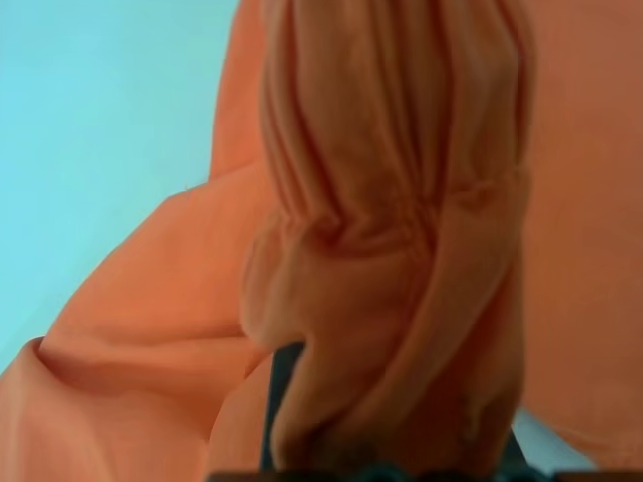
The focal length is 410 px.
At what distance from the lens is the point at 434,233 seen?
0.257 ft

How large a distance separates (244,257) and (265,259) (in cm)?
2.9

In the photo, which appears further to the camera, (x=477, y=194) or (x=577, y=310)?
(x=577, y=310)

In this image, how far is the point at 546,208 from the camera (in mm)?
126

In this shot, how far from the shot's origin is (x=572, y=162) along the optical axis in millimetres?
126

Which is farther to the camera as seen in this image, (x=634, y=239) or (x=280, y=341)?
(x=634, y=239)

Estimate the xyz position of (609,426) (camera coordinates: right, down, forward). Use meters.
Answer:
(0.087, 0.056, 0.122)

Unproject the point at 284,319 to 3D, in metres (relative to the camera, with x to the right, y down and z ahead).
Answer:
(-0.007, 0.015, 0.080)

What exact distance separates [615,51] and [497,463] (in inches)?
6.05

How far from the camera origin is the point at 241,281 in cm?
11.7

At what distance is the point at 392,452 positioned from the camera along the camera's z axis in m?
0.07

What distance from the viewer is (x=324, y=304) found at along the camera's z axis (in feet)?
0.26

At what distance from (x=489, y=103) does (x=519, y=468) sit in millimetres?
58

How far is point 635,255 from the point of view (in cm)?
12.3

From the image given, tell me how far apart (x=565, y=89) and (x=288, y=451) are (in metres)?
0.15

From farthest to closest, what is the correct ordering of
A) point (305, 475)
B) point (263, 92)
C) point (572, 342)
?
point (572, 342) → point (263, 92) → point (305, 475)

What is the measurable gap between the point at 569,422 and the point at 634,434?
0.060 feet

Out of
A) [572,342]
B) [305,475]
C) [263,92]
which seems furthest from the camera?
[572,342]

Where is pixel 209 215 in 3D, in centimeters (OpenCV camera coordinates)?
(-4.0, -0.9, 14.6)

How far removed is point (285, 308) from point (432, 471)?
1.45 inches

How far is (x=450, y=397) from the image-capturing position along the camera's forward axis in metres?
0.07

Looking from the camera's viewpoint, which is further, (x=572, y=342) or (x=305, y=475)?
(x=572, y=342)

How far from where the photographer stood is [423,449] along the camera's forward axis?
72 millimetres
